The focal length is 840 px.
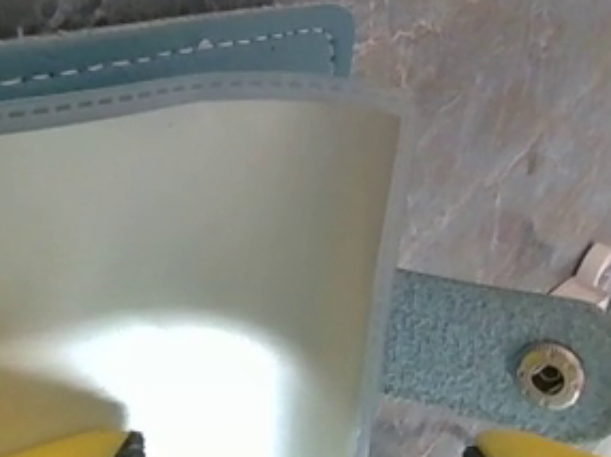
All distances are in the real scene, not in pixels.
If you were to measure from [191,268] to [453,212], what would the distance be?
11.0 cm

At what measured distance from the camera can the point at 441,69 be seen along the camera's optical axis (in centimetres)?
15.2

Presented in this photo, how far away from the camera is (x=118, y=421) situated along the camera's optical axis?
0.092 meters

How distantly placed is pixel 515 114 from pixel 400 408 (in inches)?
3.04

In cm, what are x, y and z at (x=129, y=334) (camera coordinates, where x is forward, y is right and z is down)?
(8.8, -1.8, 1.1)

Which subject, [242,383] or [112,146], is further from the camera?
[242,383]

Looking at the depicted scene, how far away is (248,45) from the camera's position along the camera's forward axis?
93 millimetres

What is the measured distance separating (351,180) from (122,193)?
0.086 feet

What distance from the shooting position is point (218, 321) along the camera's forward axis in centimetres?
9.4

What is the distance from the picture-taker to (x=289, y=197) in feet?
0.296

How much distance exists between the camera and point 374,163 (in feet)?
0.308

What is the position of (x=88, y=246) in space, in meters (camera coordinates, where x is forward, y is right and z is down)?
(0.080, -0.021, 0.002)

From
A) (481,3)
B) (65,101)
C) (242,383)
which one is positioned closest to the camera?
(65,101)

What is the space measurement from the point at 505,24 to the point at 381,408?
92 millimetres

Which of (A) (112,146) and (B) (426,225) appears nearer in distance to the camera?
(A) (112,146)

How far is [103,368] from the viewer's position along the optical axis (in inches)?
3.43

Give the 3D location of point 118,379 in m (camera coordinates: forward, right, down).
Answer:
(0.089, -0.020, 0.016)

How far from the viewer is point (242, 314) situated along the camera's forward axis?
9.5 cm

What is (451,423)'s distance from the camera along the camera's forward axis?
10.19 inches

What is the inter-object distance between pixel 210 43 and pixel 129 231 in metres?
0.022

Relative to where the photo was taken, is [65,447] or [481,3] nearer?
[65,447]

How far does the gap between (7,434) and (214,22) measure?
1.81 inches

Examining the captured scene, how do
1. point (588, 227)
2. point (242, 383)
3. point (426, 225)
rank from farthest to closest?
point (588, 227) > point (426, 225) > point (242, 383)
